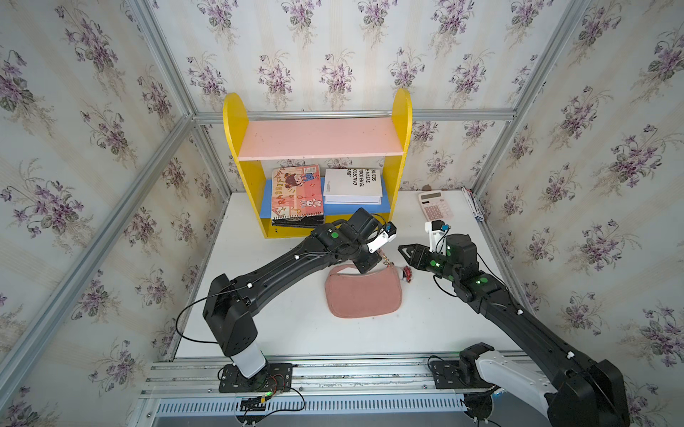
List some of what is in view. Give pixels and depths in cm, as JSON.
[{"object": "blue white slim box", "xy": [472, 200], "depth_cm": 120.0}, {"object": "pink spiral notebook", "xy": [297, 192], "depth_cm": 102.1}, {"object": "black Moon and Sixpence book", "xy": [288, 221], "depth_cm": 108.2}]
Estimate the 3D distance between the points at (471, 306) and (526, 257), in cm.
53.5
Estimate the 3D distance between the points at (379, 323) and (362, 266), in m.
0.28
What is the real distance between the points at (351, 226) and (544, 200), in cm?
73.4
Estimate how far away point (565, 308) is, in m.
0.80
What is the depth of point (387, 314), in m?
0.85
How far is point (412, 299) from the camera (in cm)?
89.1
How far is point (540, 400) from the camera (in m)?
0.47
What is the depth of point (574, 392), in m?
0.39
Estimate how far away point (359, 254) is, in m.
0.64
